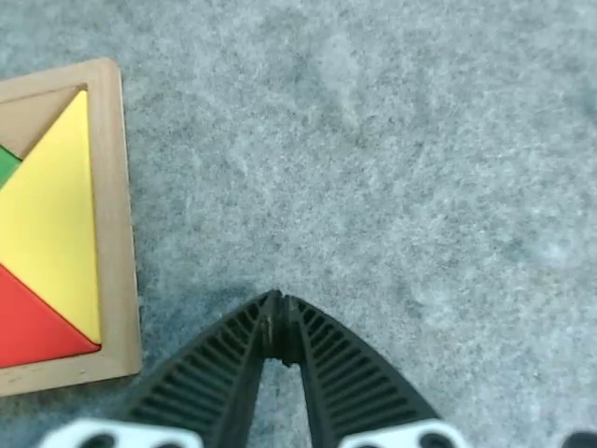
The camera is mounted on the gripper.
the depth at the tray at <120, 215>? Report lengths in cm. 15.4
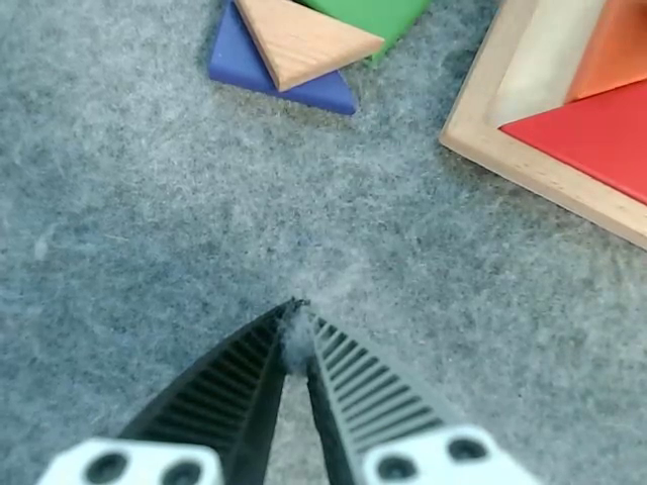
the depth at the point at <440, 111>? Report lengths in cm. 15.2
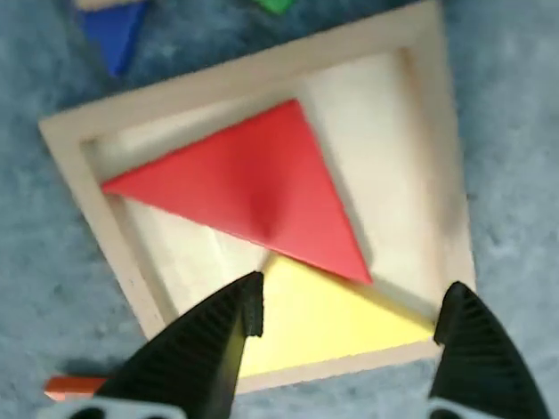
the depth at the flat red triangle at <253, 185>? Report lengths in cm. 12.8
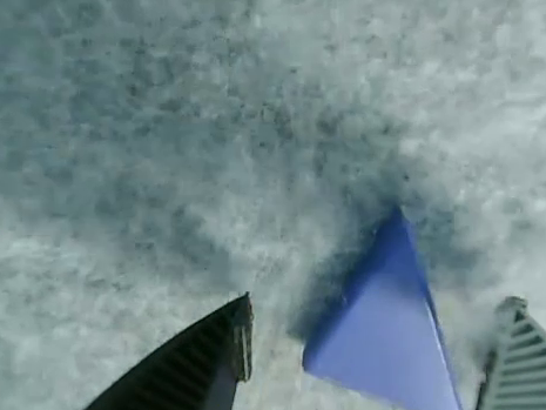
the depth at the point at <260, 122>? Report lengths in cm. 10.8
